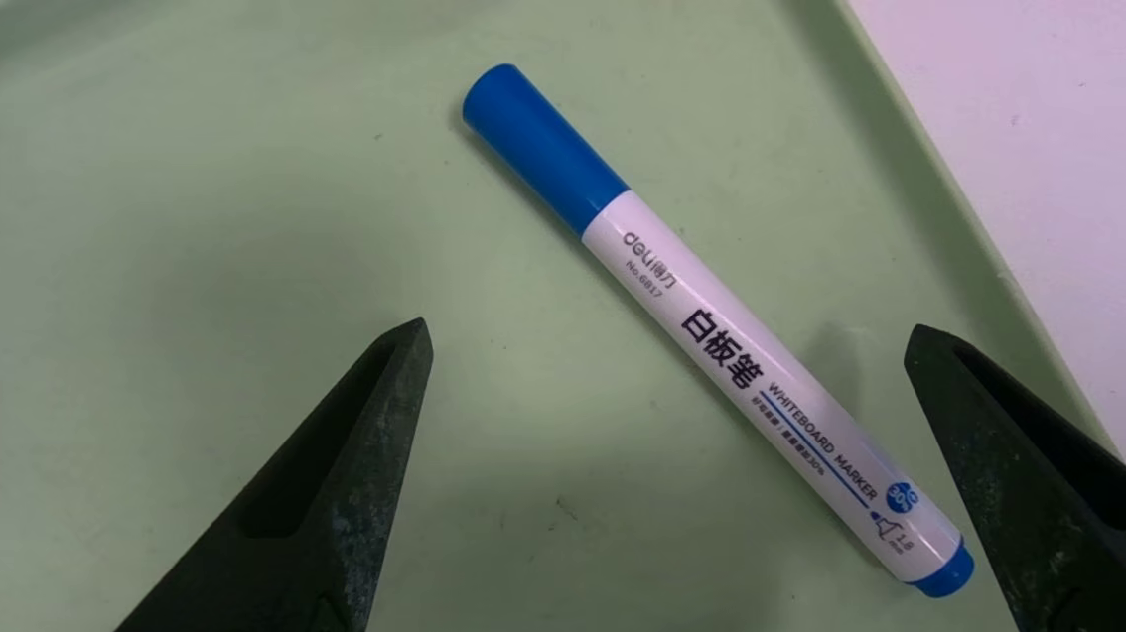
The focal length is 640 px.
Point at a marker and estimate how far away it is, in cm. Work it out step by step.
Location: (767, 368)
Endpoints: (478, 79), (960, 589)
Span in the image = sqrt((960 - 478)**2 + (589 - 79)**2) = 702 px
Physical span ~ 14.5 cm
Depth = focal length * physical span / span in the image = 640 * 14.5 / 702 = 13.2 cm
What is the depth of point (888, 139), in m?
0.15
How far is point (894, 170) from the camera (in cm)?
15.0
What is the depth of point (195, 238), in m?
0.14
